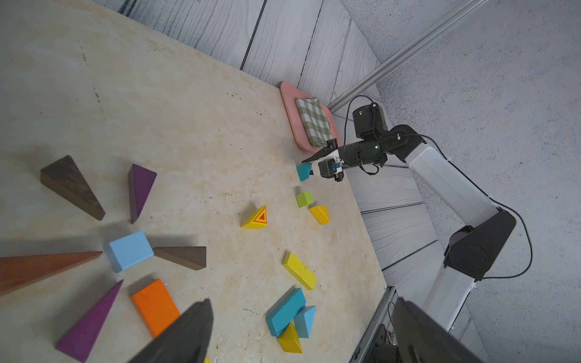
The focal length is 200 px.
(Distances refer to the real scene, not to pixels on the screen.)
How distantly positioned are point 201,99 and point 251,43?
0.689 ft

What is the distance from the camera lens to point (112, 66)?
0.29 meters

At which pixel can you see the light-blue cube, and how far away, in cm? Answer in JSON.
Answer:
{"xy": [129, 250], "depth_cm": 21.2}

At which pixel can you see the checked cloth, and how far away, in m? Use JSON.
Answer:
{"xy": [313, 121], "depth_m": 0.692}

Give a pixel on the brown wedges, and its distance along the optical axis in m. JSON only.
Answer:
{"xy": [70, 185], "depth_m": 0.196}

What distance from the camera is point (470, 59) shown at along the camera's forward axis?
25.04 inches

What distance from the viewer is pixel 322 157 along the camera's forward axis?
0.50 metres

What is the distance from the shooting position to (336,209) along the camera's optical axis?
64.8 centimetres

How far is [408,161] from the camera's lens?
423 mm

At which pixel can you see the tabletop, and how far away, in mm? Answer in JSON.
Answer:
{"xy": [188, 125], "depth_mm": 349}

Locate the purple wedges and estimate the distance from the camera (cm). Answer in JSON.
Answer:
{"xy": [140, 188], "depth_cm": 24.1}

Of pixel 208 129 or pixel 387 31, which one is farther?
pixel 387 31

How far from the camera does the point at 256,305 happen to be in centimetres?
33.3

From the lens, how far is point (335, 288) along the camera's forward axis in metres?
0.51

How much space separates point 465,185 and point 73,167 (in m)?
0.56

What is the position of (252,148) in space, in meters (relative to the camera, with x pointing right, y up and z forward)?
(-0.099, 0.090, 0.450)

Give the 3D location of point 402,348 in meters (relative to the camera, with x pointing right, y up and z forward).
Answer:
(0.045, -0.063, 0.088)

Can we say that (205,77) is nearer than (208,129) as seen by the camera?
No

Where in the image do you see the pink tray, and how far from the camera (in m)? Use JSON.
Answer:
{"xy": [288, 106], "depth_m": 0.623}

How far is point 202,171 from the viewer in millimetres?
340

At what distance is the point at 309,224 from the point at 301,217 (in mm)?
28

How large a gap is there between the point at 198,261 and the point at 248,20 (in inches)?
18.53

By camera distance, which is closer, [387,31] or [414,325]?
[414,325]
